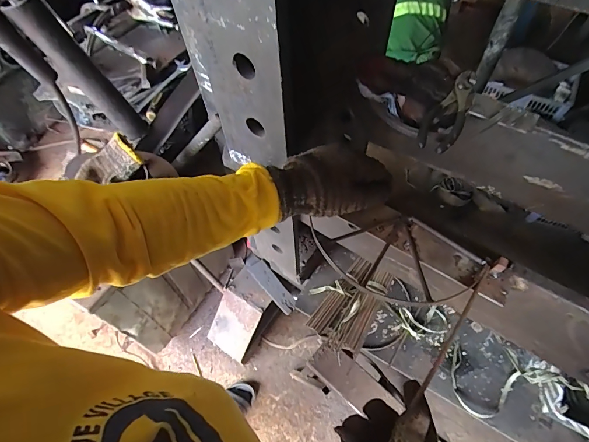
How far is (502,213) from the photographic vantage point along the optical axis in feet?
4.906

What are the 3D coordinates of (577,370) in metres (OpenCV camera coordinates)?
(0.400, 0.212, 0.491)

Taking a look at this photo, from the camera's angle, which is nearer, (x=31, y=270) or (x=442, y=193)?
(x=31, y=270)

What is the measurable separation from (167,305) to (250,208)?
0.898 m

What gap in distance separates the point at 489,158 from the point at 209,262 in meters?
1.040

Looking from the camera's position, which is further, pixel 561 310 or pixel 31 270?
pixel 561 310

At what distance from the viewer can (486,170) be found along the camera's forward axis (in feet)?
2.123

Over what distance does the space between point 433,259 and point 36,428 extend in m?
0.389

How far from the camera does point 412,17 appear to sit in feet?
4.740

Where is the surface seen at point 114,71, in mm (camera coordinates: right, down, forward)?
(-433, -360, 837)

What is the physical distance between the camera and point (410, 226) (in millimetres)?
441

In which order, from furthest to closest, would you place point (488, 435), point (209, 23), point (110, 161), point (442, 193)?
point (442, 193) → point (488, 435) → point (110, 161) → point (209, 23)

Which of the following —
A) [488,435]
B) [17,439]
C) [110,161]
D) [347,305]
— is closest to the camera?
[17,439]

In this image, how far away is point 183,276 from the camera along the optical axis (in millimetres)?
1192

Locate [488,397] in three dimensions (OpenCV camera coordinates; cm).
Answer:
(47.0, 42.8, 84.0)

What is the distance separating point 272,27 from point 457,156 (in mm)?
466

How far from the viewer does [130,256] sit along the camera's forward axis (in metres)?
0.320

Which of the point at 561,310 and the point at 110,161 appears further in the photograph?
the point at 110,161

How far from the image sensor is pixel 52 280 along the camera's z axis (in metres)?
0.270

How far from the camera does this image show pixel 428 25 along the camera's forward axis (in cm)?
146.0

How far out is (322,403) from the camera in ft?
3.962

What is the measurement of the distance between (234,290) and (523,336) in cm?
85.9

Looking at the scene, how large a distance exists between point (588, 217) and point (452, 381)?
50.0cm
